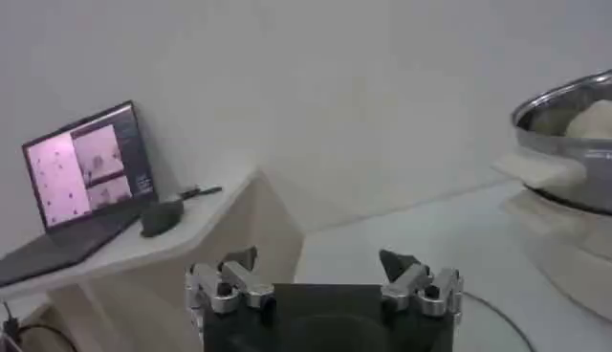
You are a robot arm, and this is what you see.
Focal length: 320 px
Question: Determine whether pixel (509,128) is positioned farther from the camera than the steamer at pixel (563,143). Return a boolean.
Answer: true

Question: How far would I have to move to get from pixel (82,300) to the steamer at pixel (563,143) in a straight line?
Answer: 49.3 in

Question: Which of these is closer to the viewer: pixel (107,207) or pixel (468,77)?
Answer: pixel (468,77)

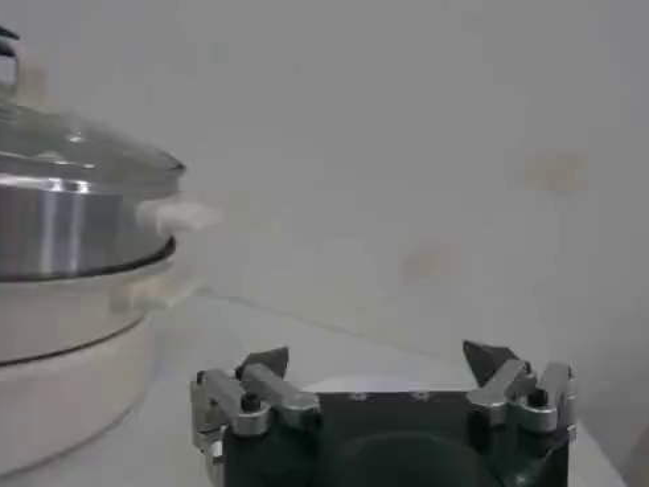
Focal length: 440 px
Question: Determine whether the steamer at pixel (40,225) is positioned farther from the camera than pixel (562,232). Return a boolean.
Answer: false

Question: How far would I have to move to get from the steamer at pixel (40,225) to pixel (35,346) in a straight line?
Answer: 3.2 in

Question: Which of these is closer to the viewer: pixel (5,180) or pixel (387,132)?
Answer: pixel (5,180)

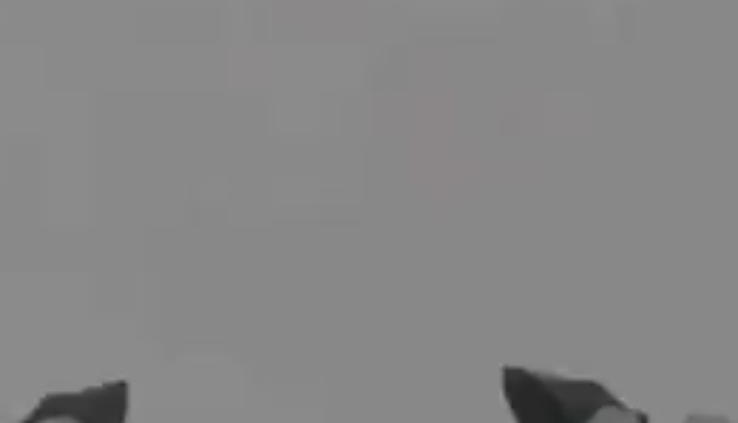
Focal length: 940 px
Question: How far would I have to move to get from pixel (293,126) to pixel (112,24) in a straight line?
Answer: 5.3 in

